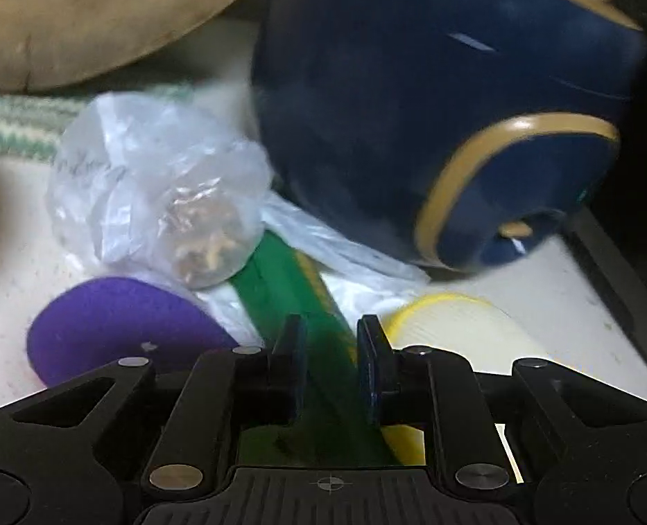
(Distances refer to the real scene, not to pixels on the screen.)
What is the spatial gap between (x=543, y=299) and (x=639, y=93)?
169 mm

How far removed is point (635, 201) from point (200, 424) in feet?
1.13

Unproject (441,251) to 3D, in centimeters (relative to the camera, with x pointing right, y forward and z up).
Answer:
(5.7, 24.9, 0.5)

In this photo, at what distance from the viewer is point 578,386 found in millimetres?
84

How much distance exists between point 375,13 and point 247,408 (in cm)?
16.9

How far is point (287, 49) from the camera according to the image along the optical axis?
0.24 meters

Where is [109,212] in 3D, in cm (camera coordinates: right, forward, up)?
(-8.7, 19.7, 1.8)

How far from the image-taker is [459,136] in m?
0.21

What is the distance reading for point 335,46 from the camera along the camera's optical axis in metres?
0.22

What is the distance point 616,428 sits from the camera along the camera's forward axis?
67mm

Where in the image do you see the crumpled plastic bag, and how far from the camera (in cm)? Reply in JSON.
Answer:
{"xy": [161, 187], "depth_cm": 20.7}

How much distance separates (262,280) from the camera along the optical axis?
232 millimetres

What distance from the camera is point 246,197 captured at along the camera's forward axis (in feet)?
0.73

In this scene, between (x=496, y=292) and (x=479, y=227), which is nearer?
(x=479, y=227)

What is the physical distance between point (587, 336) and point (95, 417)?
0.33 metres

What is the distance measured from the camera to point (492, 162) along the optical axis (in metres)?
0.21

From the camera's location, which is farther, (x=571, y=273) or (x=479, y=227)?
(x=571, y=273)

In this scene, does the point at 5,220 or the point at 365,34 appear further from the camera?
the point at 5,220
